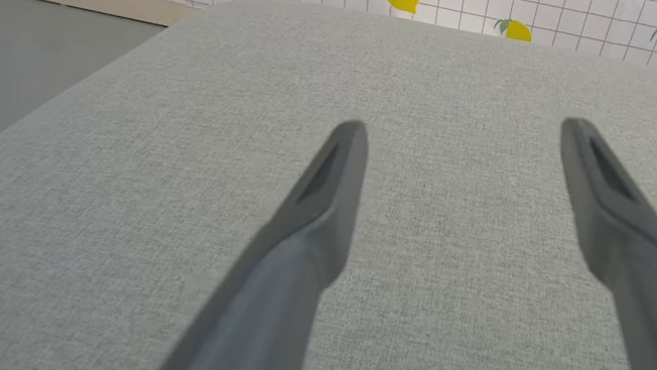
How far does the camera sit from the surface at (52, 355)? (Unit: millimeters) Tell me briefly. The surface at (52, 355) sits about 223mm away.
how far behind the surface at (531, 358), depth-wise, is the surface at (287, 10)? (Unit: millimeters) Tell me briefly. 272mm, approximately.
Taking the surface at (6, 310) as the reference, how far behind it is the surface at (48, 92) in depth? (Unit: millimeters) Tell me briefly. 738mm farther.
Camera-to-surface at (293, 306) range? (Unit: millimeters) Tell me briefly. Its depth is about 78mm.
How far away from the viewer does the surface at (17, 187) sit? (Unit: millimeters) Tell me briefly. Roughly 298mm.
